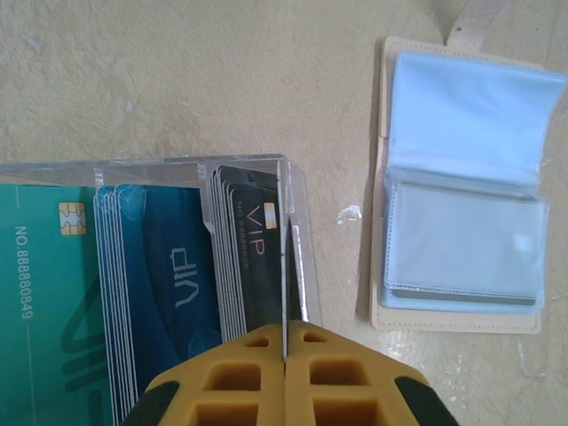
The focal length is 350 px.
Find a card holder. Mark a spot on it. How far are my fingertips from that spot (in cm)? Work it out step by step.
Where the fingertips would meet: pixel (283, 337), depth ~ 9.4 cm
Card holder: pixel (466, 240), depth ~ 18.9 cm
Ahead = object depth - fingertip depth = 18.9 - 9.4 = 9.5 cm
Right of the fingertips ~ 10.1 cm
Down from the fingertips ~ -1.8 cm
Straight-line distance = sqrt(ahead**2 + right**2 + down**2) = sqrt(9.5**2 + 10.1**2 + (-1.8)**2) = 14.0 cm
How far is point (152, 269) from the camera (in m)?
0.116
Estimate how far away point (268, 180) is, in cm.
13.5
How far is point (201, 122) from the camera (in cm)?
17.6
